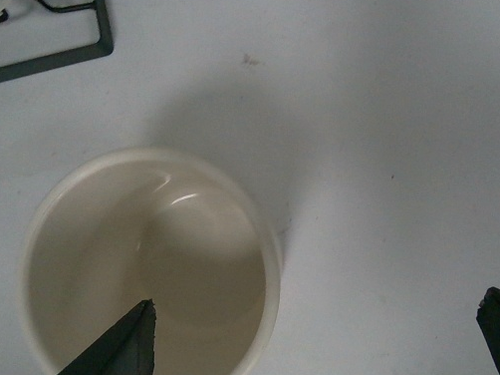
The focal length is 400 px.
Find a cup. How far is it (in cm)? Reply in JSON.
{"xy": [142, 223], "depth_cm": 21.9}
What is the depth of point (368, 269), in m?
0.212
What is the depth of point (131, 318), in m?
0.089
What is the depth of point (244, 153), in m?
0.220
